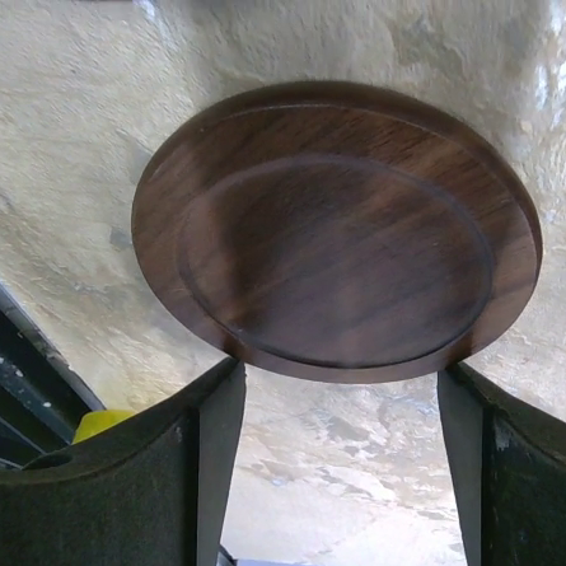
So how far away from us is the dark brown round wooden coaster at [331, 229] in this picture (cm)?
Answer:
Approximately 9.6 cm.
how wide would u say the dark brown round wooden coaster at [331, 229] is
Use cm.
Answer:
Around 8.1 cm, I'd say.
